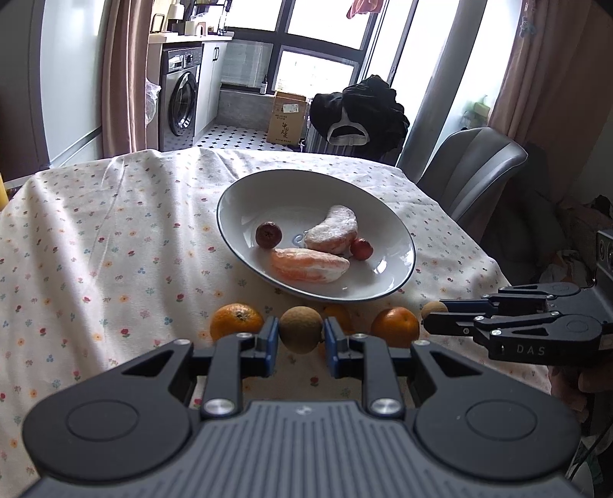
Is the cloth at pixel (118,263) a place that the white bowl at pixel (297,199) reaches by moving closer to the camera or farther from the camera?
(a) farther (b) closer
b
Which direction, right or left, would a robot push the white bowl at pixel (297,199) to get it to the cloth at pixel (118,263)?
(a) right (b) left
b
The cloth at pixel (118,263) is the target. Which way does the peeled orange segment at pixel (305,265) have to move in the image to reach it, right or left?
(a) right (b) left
b
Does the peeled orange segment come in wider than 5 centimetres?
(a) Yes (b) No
b
